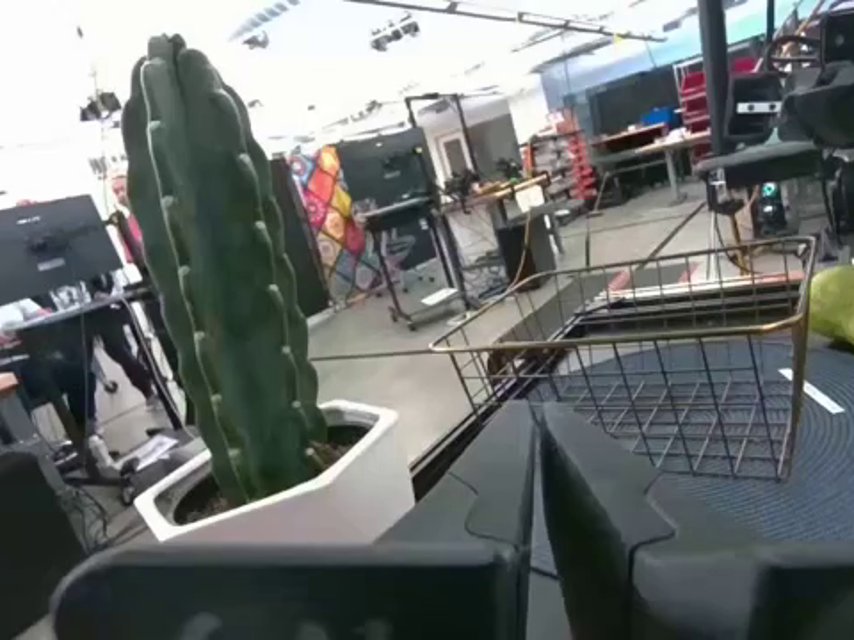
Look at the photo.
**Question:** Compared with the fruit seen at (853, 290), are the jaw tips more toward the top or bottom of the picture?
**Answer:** The jaw tips are closer to the bottom edge than the fruit seen at (853, 290).

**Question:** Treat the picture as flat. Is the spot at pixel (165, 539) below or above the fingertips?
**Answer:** The spot at pixel (165, 539) appears below the fingertips in the picture.

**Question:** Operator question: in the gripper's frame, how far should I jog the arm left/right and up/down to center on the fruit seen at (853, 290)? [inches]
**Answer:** You'd move 10.7 in to the right and 2.7 in down.

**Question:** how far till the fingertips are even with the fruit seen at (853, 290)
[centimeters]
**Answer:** Still 32.6 cm.

